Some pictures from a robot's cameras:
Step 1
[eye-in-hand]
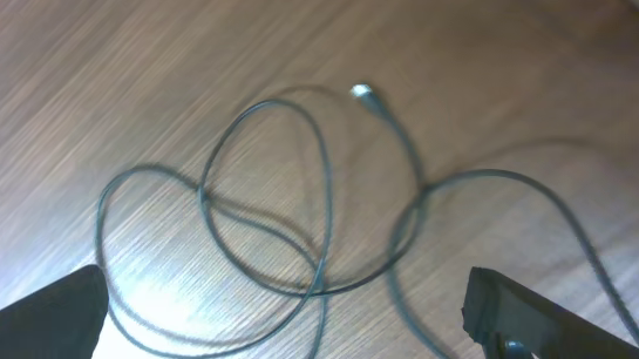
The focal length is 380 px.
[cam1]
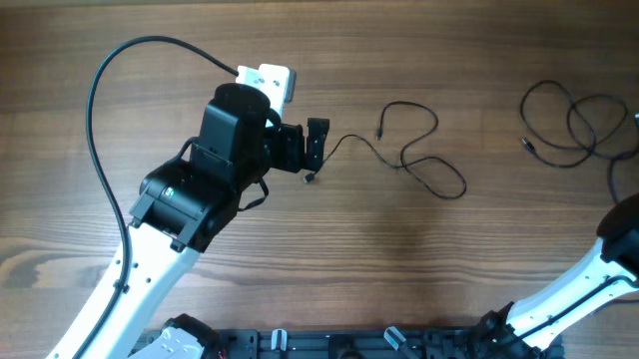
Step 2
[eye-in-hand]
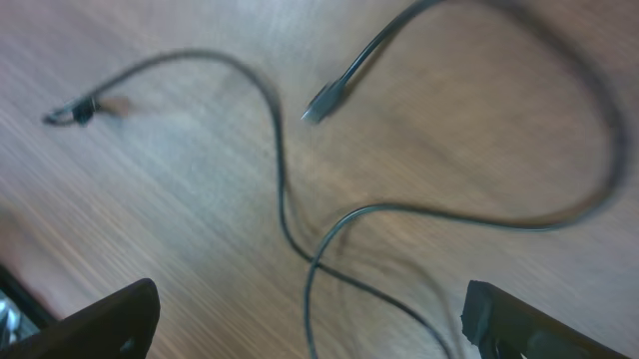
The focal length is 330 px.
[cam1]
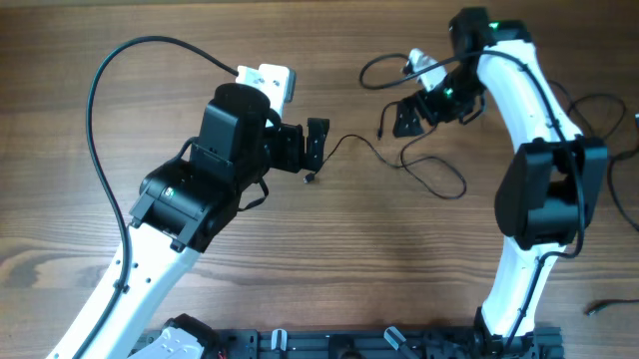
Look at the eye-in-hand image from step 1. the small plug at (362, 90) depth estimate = 11 in.
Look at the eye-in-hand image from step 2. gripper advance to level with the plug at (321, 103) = 4 in.
